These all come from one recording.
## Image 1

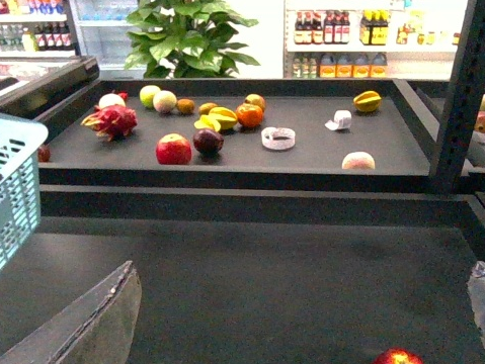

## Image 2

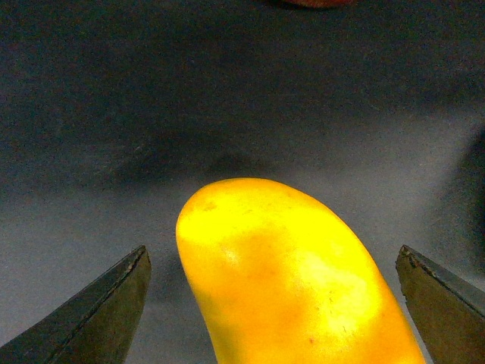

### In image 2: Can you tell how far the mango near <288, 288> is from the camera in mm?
80 millimeters

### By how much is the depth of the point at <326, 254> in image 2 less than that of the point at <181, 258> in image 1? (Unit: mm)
686 millimeters

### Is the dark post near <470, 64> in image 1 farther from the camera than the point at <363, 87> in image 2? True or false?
True

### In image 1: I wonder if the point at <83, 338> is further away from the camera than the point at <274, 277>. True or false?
False

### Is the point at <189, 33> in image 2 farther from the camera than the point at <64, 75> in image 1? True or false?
False

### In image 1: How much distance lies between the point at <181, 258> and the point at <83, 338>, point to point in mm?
709 millimeters

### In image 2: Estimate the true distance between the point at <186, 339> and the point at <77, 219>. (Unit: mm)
74 millimeters

